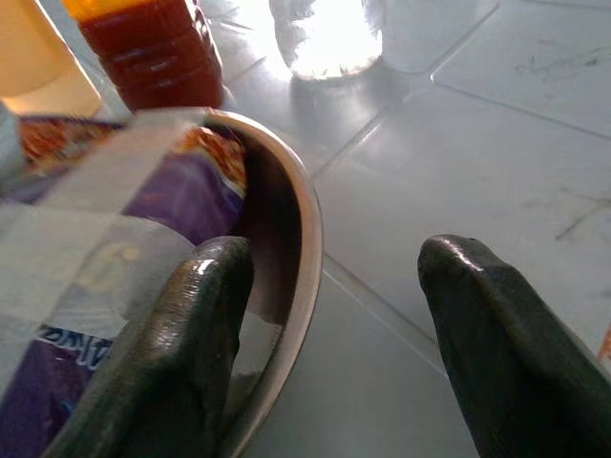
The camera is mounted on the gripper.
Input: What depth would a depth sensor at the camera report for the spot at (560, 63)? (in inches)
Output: 7.1 inches.
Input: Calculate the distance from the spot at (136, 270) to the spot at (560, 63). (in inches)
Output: 7.9 inches.
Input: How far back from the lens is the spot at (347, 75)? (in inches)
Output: 8.5 inches.
